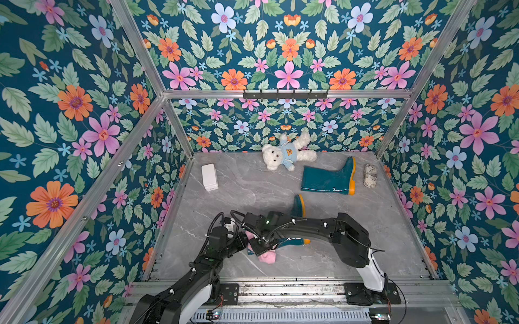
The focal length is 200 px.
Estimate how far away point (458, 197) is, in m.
0.745
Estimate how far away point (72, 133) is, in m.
0.557
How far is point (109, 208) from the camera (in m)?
0.683
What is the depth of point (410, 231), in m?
0.968
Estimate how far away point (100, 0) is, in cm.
64.0
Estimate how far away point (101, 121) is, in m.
0.650
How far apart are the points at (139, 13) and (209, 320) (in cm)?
114.5
